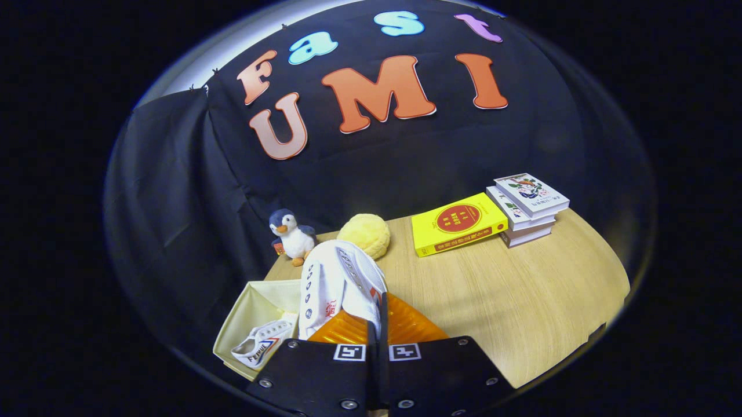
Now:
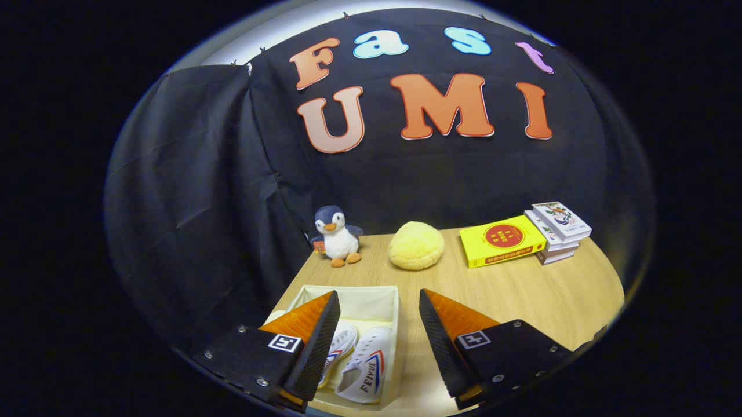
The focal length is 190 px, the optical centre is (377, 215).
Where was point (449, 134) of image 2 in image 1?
[387, 120]
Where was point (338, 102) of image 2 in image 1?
[280, 110]
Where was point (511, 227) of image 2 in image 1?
[467, 207]
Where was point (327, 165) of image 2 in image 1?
[284, 171]
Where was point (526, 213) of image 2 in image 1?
[488, 190]
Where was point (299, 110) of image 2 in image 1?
[250, 123]
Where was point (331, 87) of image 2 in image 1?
[273, 98]
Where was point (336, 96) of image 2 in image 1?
[277, 105]
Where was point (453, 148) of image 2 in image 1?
[396, 133]
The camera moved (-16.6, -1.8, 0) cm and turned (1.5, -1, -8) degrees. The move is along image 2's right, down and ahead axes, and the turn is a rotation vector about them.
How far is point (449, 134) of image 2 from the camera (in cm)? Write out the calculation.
Same point in image 1: (387, 120)
Lens distortion: too large to triangulate
Depth by eye ≈ 60.3 cm
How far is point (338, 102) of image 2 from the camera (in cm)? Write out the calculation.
Same point in image 1: (280, 110)
Lens distortion: too large to triangulate
Depth by eye ≈ 62.8 cm
